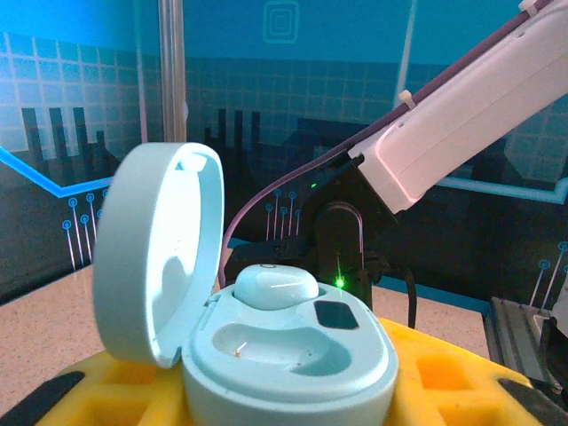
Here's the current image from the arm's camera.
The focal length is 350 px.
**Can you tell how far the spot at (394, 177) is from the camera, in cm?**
Somewhere near 24.6 centimetres.

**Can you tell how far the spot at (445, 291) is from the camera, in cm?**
Somewhere near 67.8 centimetres.

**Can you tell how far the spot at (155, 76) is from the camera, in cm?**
Somewhere near 76.6 centimetres.

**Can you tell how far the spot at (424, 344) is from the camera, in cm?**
Somewhere near 7.0 centimetres.

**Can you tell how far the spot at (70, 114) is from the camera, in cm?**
Somewhere near 61.0 centimetres.

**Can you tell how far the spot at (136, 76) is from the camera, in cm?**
Somewhere near 71.9 centimetres.

